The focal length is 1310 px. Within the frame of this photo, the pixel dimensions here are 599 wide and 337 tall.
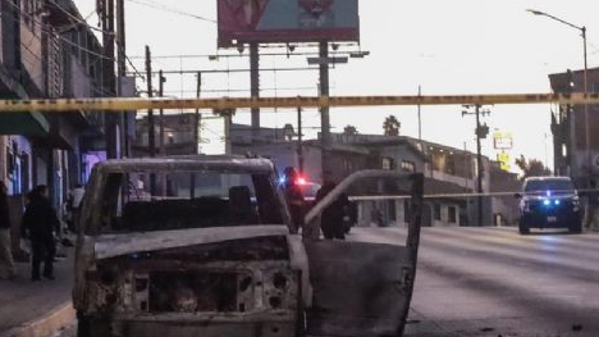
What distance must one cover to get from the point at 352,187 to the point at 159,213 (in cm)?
213

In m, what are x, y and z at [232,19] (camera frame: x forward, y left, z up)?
(72.47, 3.74, 8.25)

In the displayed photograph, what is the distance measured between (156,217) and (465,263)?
13.7 metres

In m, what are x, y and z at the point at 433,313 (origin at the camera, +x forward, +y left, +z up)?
(14.83, -1.50, -1.62)

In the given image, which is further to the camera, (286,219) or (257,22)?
(257,22)

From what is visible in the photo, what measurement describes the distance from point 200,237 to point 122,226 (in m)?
1.51

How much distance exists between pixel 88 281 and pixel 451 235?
34.0 metres

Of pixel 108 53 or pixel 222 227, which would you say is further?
pixel 108 53

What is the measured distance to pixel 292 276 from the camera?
35.4 feet

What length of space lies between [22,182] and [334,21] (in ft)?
116

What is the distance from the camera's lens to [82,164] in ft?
177

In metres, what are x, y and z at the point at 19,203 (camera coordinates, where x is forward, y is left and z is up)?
(31.99, 6.85, -0.85)

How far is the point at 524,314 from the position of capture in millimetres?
14114

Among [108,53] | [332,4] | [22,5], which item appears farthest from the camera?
[332,4]

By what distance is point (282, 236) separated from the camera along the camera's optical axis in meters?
11.0

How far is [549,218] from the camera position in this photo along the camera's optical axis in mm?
45365

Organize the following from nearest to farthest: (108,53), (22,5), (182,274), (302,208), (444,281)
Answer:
(182,274) → (302,208) → (444,281) → (22,5) → (108,53)

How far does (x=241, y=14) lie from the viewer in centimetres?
7253

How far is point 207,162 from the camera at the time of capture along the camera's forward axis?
12102 mm

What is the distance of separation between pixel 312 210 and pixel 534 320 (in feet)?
10.5

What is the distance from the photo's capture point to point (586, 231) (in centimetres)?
5118

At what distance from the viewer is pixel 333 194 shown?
36.7 feet

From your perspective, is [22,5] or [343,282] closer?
[343,282]
